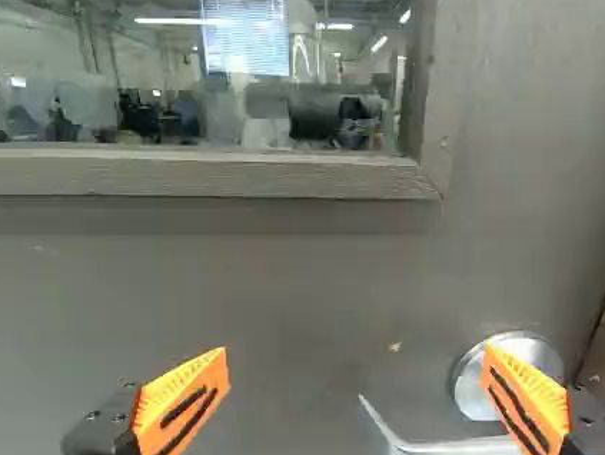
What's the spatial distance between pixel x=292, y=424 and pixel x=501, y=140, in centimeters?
It comes to 25.9 cm.
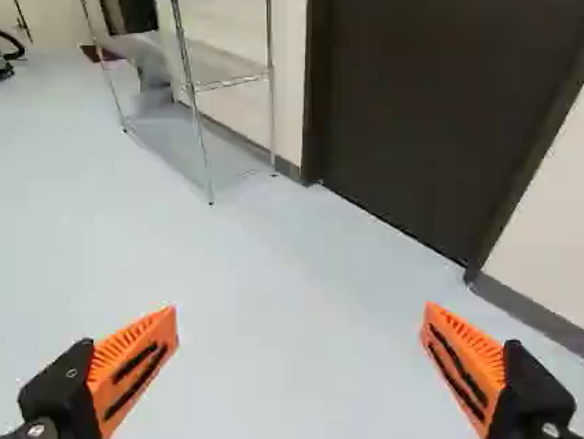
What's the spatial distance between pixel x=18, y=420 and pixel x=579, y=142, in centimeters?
It comes to 165.4 cm.
